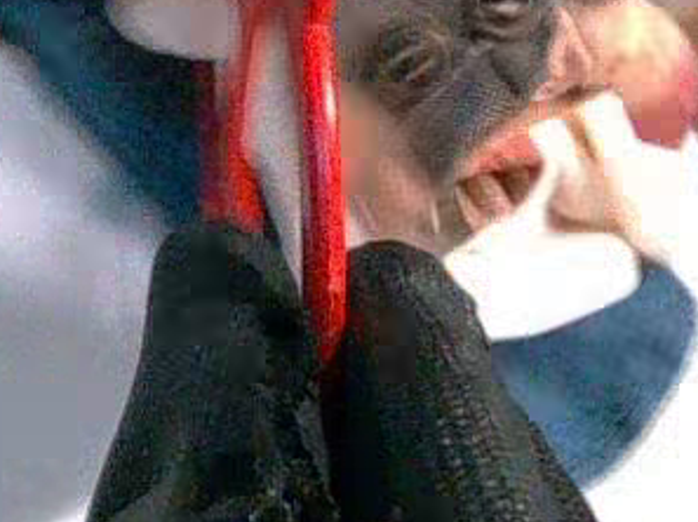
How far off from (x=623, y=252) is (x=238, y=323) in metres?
0.26

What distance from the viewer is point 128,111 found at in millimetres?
269

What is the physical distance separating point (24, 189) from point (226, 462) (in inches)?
7.98

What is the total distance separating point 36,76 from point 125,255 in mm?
61

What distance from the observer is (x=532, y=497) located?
6.5 cm

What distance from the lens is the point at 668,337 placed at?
1.068 ft

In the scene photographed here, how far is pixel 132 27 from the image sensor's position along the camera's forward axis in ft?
0.81

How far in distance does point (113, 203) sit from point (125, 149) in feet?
0.06

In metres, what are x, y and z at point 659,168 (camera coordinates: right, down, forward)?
(0.097, -0.030, 0.314)

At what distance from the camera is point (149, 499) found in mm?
63

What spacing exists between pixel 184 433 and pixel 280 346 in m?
0.01

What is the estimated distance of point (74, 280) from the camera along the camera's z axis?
24.3 cm

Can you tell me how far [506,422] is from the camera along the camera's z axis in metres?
0.07

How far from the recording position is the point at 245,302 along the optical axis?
3.05 inches

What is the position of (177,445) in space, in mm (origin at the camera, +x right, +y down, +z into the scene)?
(-12, 13, 65)

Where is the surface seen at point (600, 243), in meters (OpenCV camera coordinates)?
(0.077, -0.006, 0.307)

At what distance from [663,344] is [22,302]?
206 mm

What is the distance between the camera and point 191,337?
2.90 inches
